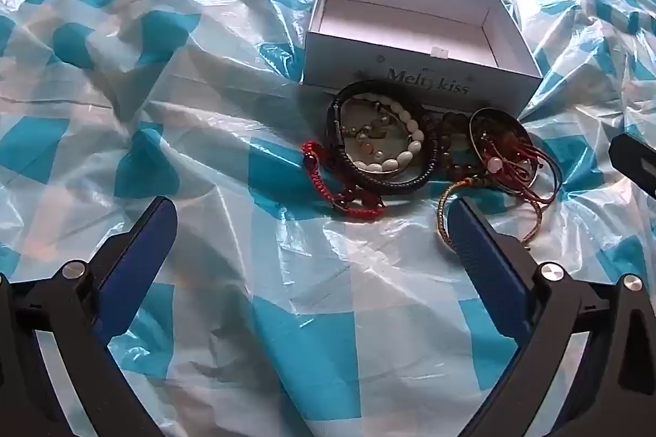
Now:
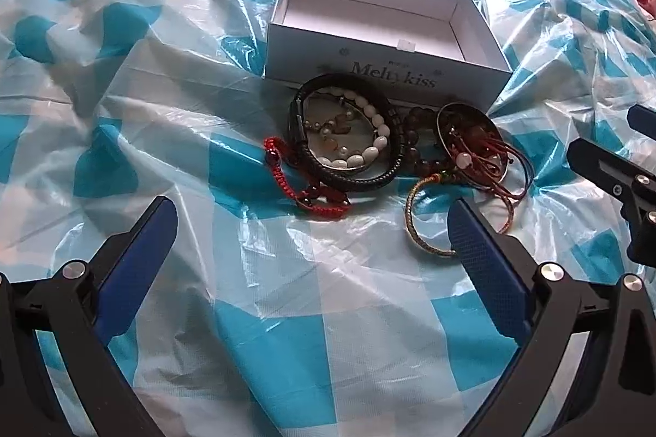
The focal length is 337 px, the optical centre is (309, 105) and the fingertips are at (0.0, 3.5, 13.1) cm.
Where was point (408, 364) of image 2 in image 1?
[433, 362]
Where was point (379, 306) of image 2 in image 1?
[408, 306]
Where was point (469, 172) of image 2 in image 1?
[500, 177]
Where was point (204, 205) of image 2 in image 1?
[244, 207]
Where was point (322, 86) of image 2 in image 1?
[358, 92]
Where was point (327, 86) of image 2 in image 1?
[363, 92]
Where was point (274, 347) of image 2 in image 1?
[305, 342]
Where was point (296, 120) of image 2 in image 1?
[333, 125]
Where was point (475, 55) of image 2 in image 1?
[506, 61]
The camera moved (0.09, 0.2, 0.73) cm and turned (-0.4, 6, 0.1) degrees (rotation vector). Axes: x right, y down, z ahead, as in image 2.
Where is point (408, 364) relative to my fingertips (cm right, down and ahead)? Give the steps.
Same point in image 1: (433, 362)
Lens distortion: too large to triangulate
Depth by eye ~ 11.5 cm
Right of the camera ~ 4.5 cm
Down from the camera ~ 11.8 cm
From the fingertips = (right, down, depth) - fingertips = (4.5, 11.8, 11.5) - (0.0, 3.5, 13.1) = (4.5, 8.3, -1.6) cm
Between the fingers? no
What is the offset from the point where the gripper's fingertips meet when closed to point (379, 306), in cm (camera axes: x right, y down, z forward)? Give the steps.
Same point in image 1: (408, 306)
Lens distortion: too large to triangulate
Depth by eye ~ 13.9 cm
Right of the camera ~ 3.4 cm
Down from the camera ~ 9.7 cm
From the fingertips = (right, down, depth) - fingertips = (3.4, 9.7, 13.9) - (0.0, 3.5, 13.1) = (3.4, 6.2, 0.8) cm
Between the fingers? no
